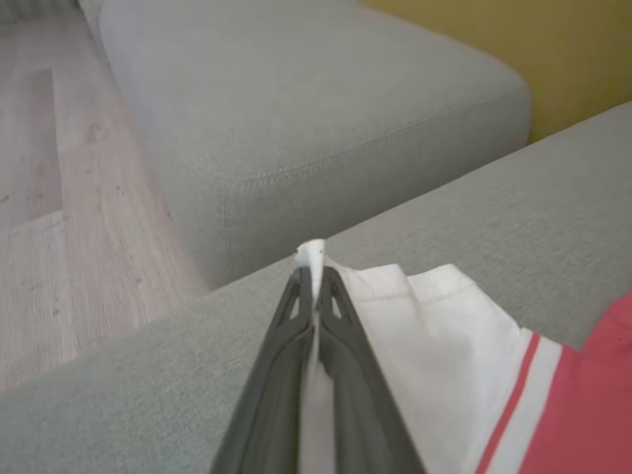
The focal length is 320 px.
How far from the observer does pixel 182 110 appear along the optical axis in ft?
1.38

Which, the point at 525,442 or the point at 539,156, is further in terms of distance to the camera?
the point at 539,156

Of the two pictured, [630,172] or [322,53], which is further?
[322,53]

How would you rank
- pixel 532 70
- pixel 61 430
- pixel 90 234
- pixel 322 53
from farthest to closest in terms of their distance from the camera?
pixel 90 234
pixel 532 70
pixel 322 53
pixel 61 430

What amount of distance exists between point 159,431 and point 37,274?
0.73 metres

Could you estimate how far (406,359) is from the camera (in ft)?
0.46

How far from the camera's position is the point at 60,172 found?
35.91 inches

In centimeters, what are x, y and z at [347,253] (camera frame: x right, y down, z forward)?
(2.2, 1.1, 22.4)

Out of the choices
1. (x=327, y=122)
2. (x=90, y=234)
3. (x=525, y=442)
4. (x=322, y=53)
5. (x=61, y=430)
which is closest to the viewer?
(x=525, y=442)

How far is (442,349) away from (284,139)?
28.4 cm

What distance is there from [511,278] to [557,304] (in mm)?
27

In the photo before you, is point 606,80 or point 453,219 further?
point 606,80

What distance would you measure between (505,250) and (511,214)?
0.140 feet

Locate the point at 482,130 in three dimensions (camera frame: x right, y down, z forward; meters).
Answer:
(0.235, -0.150, 0.457)

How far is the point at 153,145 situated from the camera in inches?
18.22

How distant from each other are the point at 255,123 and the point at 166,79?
217mm

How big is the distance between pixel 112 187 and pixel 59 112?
602mm

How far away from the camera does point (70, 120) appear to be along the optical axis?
1.13 meters

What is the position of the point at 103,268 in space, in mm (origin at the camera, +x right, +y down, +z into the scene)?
(-452, 66, 670)

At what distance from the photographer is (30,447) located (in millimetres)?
143

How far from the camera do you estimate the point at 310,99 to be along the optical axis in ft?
1.32

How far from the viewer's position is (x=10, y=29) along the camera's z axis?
2006mm

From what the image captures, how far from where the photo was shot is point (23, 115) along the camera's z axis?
116.5 cm
